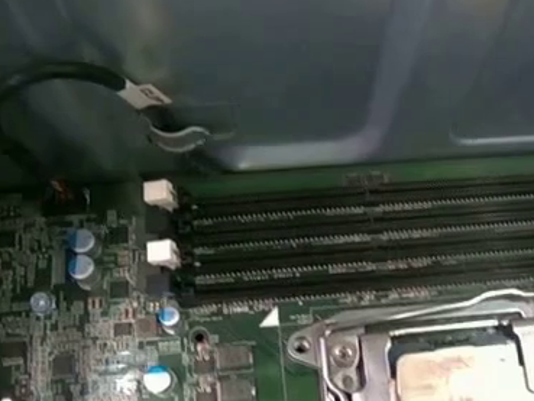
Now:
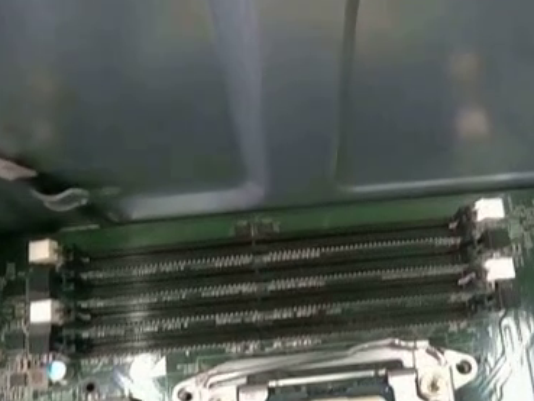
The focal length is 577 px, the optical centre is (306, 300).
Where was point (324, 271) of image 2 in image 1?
[439, 222]
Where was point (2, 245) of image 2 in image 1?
[102, 193]
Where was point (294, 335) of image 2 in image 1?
[410, 286]
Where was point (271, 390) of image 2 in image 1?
[393, 339]
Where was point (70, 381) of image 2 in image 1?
[178, 330]
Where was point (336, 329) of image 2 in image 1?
[452, 281]
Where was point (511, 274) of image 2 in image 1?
out of view
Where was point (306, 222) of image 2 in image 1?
[416, 175]
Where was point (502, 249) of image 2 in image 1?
out of view
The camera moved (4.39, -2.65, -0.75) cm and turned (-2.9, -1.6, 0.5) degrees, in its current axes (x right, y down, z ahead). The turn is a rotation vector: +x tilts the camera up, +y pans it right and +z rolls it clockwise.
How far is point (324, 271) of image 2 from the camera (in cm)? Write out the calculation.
In image 1: (439, 222)
Lens distortion: small
Without the rotation = (439, 222) rotated by (2.9, 1.6, -0.5) degrees = (456, 190)
Disparity in x = 456 − 324 = 132 px
Pixels from centre = 456 − 306 = 150 px
Depth = (focal length × move right − pixels from centre × move ahead) ÷ disparity = (577 × 4.39 − 150 × (-0.75)) ÷ 132 = (2533.03 − (-112.5)) ÷ 132 = 2645.53 ÷ 132 = 20.0 cm
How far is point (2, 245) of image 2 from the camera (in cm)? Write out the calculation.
In image 1: (102, 193)
Lens distortion: small
Without the rotation = (102, 193) rotated by (2.9, 1.6, -0.5) degrees = (117, 165)
Disparity in x = 117 − 2 = 115 px
Pixels from centre = 117 − 306 = -189 px
Depth = (focal length × move right − pixels from centre × move ahead) ÷ disparity = (577 × 4.39 − (-189) × (-0.75)) ÷ 115 = (2533.03 − 141.75) ÷ 115 = 2391.28 ÷ 115 = 20.8 cm
